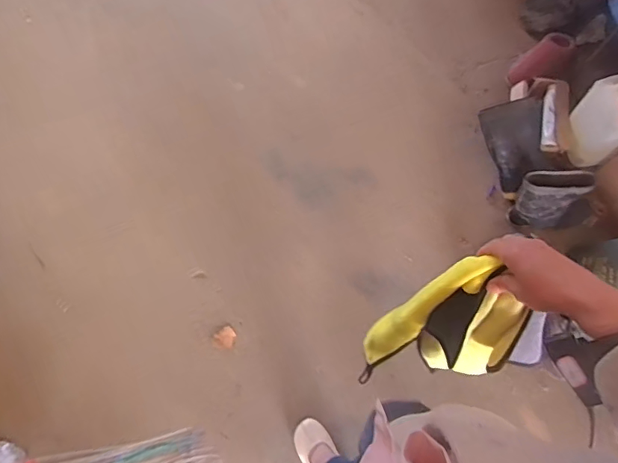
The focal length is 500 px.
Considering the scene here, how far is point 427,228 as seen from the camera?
1.534 m

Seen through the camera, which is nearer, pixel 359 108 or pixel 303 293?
pixel 303 293

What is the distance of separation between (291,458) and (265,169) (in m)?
0.853

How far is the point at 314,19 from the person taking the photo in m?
1.870

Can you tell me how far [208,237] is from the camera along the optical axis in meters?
1.546

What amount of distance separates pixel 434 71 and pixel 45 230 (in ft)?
4.679

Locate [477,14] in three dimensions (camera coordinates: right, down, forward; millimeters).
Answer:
(637, -822, 1880)

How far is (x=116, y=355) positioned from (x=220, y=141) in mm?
745

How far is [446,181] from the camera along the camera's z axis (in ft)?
5.273

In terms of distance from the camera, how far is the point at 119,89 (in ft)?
5.727

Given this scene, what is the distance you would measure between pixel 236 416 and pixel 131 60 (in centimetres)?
126.8

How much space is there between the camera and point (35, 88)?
173.3 centimetres

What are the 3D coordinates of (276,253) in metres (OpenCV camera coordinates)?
(-0.097, 0.067, 1.506)

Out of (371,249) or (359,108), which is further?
(359,108)

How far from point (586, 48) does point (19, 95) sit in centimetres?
194.7

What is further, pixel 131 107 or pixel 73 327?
pixel 131 107

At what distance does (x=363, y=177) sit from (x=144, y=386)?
2.958ft

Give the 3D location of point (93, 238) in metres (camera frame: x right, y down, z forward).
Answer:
(-0.671, 0.022, 1.554)

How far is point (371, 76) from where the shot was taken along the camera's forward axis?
5.861 ft

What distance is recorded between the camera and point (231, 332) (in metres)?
1.437

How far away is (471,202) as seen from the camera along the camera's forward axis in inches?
62.23
